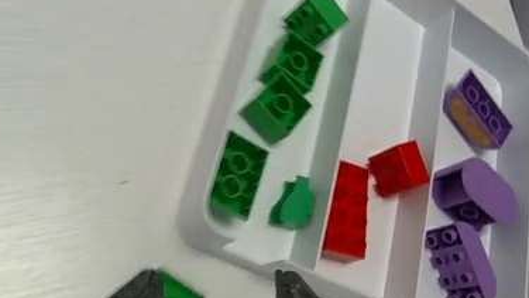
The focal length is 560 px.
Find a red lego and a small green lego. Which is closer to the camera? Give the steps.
Red lego: pixel (397, 168), depth ~ 38.6 cm
Small green lego: pixel (237, 180), depth ~ 32.5 cm
Depths: 32.5 < 38.6
Answer: small green lego
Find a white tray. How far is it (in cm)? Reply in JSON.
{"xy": [409, 41], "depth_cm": 46.1}
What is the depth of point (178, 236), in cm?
32.6
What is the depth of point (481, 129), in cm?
44.8
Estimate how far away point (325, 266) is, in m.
0.37
